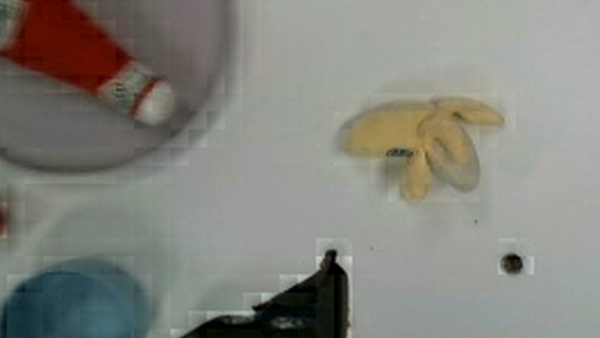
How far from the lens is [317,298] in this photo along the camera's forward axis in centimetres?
13.5

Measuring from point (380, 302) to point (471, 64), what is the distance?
199mm

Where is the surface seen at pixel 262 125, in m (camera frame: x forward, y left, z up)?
(0.553, 0.029, 0.034)

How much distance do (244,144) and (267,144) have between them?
18 mm

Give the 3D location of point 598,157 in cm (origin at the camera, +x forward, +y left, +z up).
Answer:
(53.5, -23.6, 0.9)

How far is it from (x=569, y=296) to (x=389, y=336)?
0.476ft

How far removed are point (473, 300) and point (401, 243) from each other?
0.07 metres

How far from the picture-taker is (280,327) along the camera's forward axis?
0.12 m

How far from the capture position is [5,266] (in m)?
0.57

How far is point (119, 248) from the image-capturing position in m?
0.56

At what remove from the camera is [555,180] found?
1.768ft

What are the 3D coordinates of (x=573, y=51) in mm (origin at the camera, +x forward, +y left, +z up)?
(529, -214, 92)

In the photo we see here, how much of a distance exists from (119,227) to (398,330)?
0.23 metres

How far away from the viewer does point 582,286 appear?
536 mm

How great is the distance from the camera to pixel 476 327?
538 millimetres

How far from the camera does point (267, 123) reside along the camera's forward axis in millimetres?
553

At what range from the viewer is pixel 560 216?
1.770 feet
